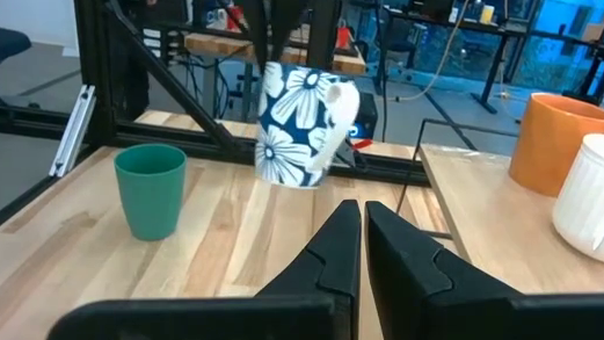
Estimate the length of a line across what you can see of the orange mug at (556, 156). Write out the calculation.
Physical size: about 11.7 cm
Edge pixels: (543, 194), (577, 100)
Size in pixels = sqrt((577 - 543)^2 + (194 - 100)^2) = 100 px
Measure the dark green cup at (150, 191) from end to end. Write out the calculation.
Physical size: about 11.8 cm
Edge pixels: (150, 144), (150, 240)
Size in pixels = 240 - 144 = 96 px
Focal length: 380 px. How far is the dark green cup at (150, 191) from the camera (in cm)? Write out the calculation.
Depth = focal length * physical size / size in pixels = 380 * 11.8 / 96 = 46.7 cm
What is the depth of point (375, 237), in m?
0.092
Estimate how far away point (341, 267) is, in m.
0.067
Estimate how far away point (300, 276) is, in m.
0.063
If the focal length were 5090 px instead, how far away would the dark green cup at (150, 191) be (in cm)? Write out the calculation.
Depth = focal length * physical size / size in pixels = 5090 * 11.8 / 96 = 625.6 cm
